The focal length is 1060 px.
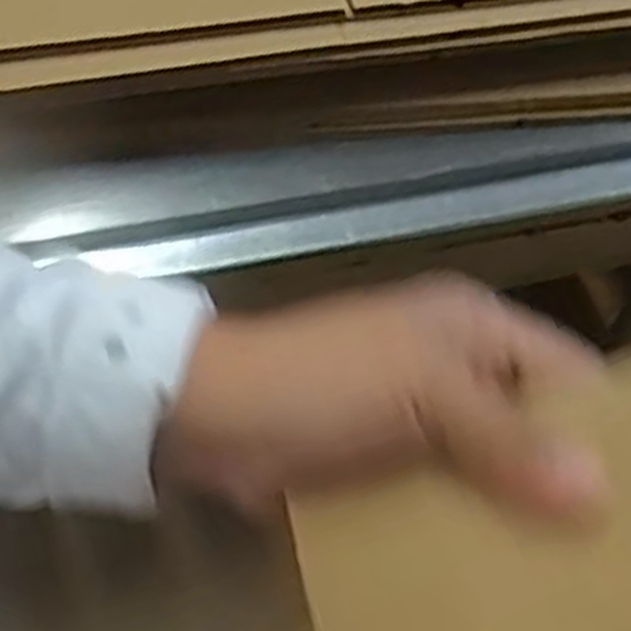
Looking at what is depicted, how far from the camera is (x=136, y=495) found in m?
0.311

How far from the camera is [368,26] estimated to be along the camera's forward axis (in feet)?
2.095

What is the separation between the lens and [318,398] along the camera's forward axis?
282 millimetres

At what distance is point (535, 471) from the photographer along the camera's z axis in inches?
10.97

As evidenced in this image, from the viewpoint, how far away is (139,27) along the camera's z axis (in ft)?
1.974

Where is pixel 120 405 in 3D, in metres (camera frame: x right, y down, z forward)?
(-0.053, 0.024, 0.282)

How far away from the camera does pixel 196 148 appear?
26.75 inches

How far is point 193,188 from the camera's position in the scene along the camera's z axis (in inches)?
26.26

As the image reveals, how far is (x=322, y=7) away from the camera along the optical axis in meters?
0.631

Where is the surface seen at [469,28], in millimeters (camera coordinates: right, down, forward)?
(92, -176, 659)

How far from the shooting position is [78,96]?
605mm

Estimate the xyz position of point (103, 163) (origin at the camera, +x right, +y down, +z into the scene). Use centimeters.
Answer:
(-13.6, -9.7, 66.0)
